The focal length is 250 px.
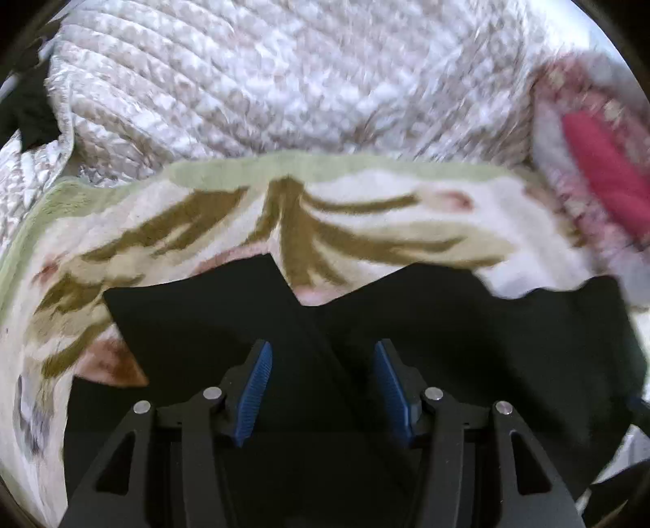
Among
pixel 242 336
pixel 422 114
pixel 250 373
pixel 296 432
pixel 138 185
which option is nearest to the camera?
pixel 250 373

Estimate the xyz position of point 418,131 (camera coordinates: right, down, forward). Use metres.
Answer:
(0.150, -0.228, 0.315)

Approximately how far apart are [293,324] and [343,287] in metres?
0.054

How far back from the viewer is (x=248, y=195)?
0.241 meters

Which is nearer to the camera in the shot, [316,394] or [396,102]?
[316,394]

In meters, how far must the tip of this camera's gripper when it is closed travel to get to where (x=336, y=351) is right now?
0.017

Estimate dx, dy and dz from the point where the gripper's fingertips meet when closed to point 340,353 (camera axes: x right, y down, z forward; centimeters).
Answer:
(1.1, 0.9, 1.1)

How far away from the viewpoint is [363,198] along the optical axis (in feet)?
0.789

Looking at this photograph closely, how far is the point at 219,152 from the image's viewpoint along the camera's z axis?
11.75 inches

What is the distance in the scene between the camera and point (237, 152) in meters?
0.304

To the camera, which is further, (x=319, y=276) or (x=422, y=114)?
(x=422, y=114)

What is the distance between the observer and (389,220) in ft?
0.730

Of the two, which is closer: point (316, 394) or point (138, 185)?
point (316, 394)

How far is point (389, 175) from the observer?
0.837 ft

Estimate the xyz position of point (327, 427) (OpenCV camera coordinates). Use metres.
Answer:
(0.003, 0.077, 0.115)

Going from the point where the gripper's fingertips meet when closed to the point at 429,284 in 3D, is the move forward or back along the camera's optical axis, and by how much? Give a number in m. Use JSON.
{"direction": "forward", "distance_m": 0.023}

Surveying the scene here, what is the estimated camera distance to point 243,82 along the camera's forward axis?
0.237 m

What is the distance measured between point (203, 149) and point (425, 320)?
34.1 centimetres

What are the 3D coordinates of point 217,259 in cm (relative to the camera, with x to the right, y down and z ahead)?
(-8.5, -1.6, 19.2)

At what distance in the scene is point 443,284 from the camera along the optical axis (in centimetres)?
15.1

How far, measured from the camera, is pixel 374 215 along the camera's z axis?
0.747ft

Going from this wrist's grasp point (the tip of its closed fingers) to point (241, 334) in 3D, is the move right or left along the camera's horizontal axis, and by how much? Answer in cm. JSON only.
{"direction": "left", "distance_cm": 4.9}

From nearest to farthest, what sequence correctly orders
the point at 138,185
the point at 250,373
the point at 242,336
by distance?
the point at 250,373
the point at 242,336
the point at 138,185

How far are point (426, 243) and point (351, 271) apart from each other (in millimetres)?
75

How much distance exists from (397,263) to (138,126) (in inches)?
14.81

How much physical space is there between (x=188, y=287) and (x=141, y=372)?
0.243 ft

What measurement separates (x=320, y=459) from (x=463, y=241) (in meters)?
0.208
